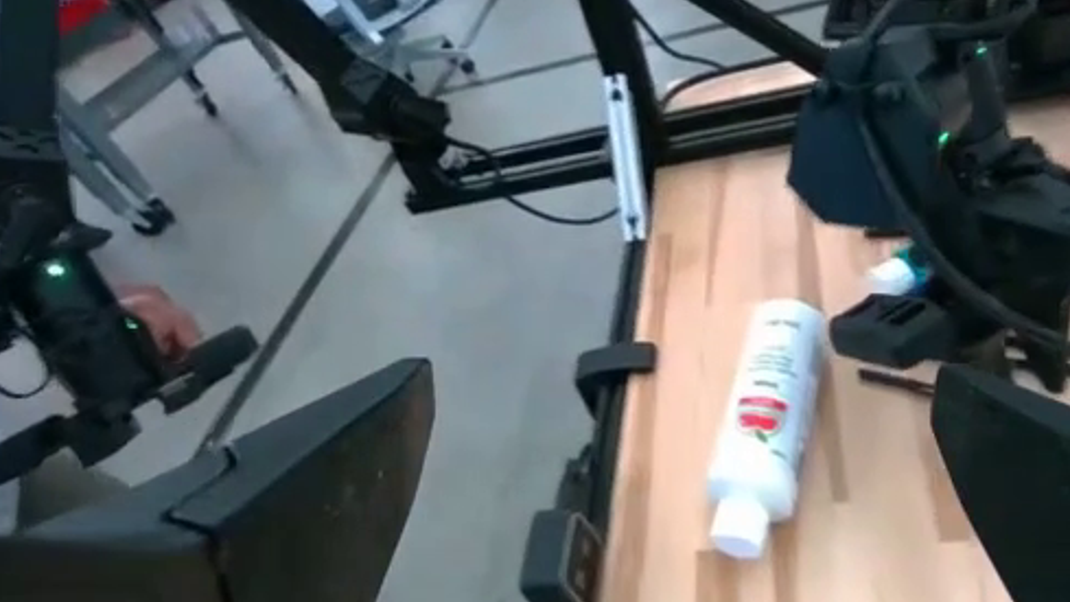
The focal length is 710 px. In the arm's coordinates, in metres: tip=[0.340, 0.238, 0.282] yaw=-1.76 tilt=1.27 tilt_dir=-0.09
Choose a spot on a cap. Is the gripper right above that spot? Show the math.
Cap: pixel (742, 517)
Spot straight below the gripper: below the image
Offset right in the image ≈ -0.025 m
Offset up in the image ≈ 0.136 m
Image right, in the arm's axes = (cos(yaw), sin(yaw)) = (cos(-1.76), sin(-1.76)) = (-0.188, -0.982)
Image up, in the arm's axes = (-sin(yaw), cos(yaw)) = (0.982, -0.188)
Move = offset right × image right + offset up × image up = -0.025 × (-0.188, -0.982) + 0.136 × (0.982, -0.188) = (0.138, -0.001) m
Goal = tip + move = (0.340, 0.238) + (0.138, -0.001) = (0.478, 0.237) m
Length of the move = √(0.138² + (-0.001)²) = 0.138 m
Lined up (within 0.02 m)? 0.138 ≥ 0.02, so no
